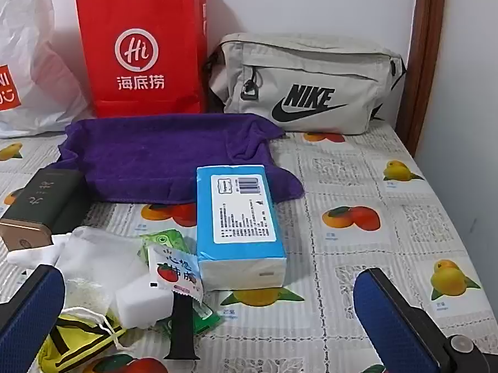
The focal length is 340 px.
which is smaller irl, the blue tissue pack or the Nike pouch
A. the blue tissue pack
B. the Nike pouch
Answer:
A
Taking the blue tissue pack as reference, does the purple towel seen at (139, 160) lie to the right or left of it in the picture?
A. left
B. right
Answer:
A
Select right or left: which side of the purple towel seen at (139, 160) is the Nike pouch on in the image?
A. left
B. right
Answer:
B
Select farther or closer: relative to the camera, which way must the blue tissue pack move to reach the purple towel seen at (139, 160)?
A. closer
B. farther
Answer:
B
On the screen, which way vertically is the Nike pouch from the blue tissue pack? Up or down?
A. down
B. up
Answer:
B
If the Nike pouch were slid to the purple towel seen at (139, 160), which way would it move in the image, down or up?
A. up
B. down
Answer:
B
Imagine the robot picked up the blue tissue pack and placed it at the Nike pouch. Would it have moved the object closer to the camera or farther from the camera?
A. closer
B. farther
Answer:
B
